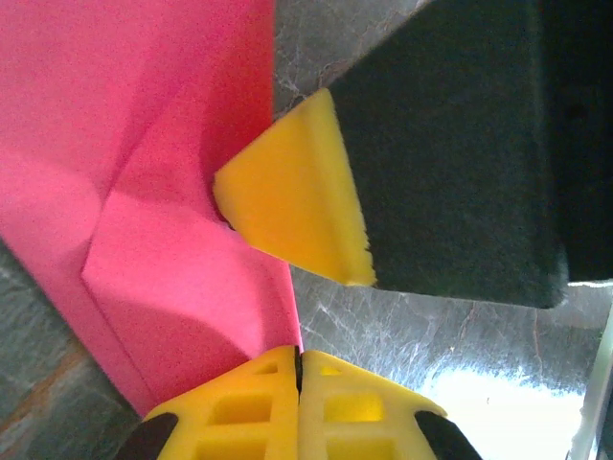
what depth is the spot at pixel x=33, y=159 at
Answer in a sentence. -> The camera is 0.066 m from the spot at pixel x=33, y=159.
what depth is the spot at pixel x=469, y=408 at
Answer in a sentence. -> The camera is 0.148 m from the spot at pixel x=469, y=408.
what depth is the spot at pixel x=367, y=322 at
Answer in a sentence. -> The camera is 0.117 m from the spot at pixel x=367, y=322.
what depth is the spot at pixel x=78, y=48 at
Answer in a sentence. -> The camera is 0.072 m from the spot at pixel x=78, y=48.
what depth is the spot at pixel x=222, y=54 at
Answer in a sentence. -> The camera is 0.092 m from the spot at pixel x=222, y=54.
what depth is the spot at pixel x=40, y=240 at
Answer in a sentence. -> The camera is 0.066 m from the spot at pixel x=40, y=240.
